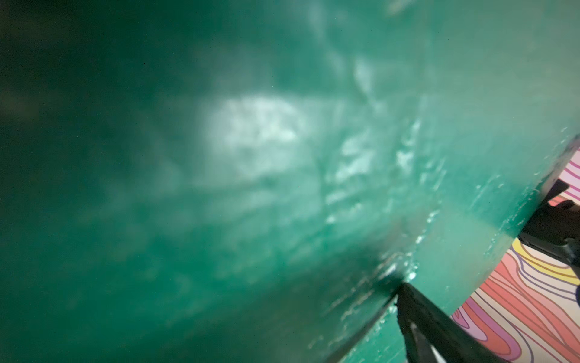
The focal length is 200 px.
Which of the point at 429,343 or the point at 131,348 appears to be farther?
the point at 429,343

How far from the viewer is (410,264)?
9.2 cm

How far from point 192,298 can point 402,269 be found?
8.6 centimetres

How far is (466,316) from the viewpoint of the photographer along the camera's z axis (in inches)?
23.50

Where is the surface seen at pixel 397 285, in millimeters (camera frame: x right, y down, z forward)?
(50, 47, 95)

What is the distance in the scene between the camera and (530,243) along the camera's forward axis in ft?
0.747

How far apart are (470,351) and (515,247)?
0.665 meters

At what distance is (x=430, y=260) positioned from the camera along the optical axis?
10.3 centimetres

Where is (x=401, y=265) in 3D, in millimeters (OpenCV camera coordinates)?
(48, 35, 87)

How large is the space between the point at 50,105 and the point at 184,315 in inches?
1.51

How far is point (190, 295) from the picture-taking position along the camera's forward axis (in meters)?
0.040

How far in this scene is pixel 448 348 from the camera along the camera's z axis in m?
0.065

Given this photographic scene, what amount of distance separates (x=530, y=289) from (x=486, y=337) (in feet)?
0.611

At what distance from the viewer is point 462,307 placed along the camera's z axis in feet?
1.988

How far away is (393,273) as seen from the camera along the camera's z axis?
0.086 metres

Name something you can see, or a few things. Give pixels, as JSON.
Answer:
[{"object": "scuffed lid", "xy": [250, 157]}]

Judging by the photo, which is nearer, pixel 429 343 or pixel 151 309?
pixel 151 309

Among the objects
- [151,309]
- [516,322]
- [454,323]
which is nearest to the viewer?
[151,309]
